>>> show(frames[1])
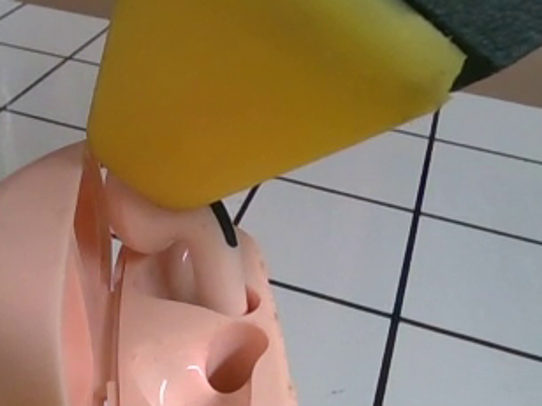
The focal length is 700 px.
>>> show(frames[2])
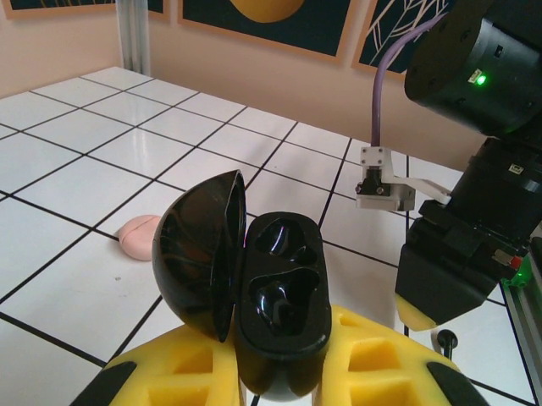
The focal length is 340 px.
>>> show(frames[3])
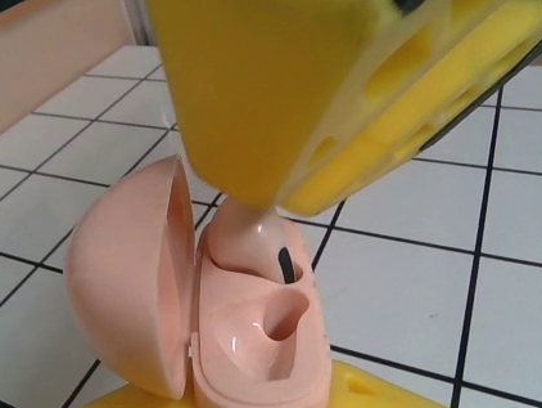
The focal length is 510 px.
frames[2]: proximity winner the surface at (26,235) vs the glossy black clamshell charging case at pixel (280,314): glossy black clamshell charging case at pixel (280,314)
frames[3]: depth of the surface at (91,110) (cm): 57.5
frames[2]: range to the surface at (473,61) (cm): 17.1
